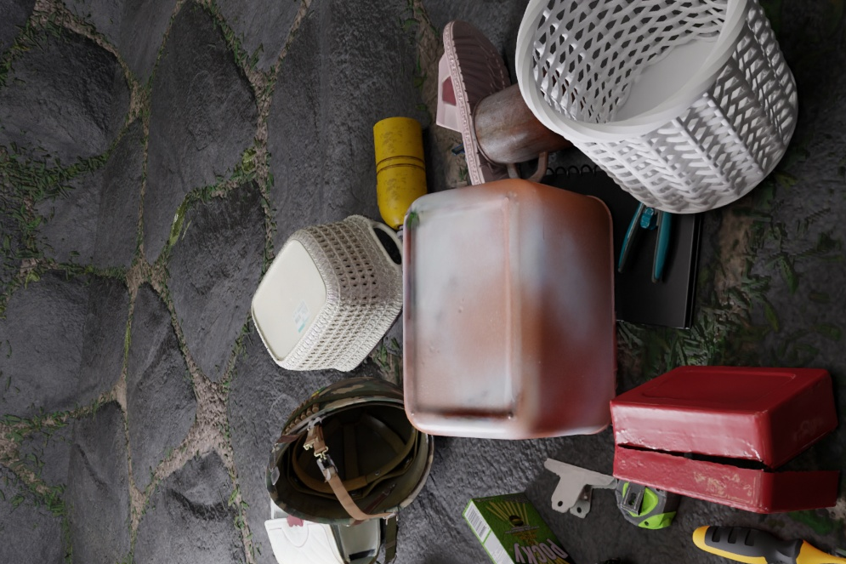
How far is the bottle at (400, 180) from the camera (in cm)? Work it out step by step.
Opposite edges: (391, 117), (399, 228)
Physical size ≈ 15.8 cm
Size in the image = √((399 - 391)² + (228 - 117)²) = 111 px
Focal length ≈ 780 px
Distance from the camera = focal length × physical size / size in the image = 780 × 15.8 / 111 = 111.0 cm
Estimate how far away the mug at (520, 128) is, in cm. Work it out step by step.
Opposite edges: (479, 101), (545, 174)
Physical size ≈ 11.2 cm
Size in the image = √((545 - 479)² + (174 - 101)²) = 98 px
Distance from the camera = focal length × physical size / size in the image = 780 × 11.2 / 98 = 89.1 cm
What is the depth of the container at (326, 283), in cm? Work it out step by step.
Opposite edges: (348, 216), (348, 371)
Physical size ≈ 23.2 cm
Size in the image = 371 - 216 = 155 px
Distance from the camera = focal length × physical size / size in the image = 780 × 23.2 / 155 = 116.7 cm
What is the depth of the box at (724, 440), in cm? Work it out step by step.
Opposite edges: (612, 427), (837, 427)
Physical size ≈ 19.1 cm
Size in the image = 837 - 612 = 225 px
Distance from the camera = focal length × physical size / size in the image = 780 × 19.1 / 225 = 66.2 cm
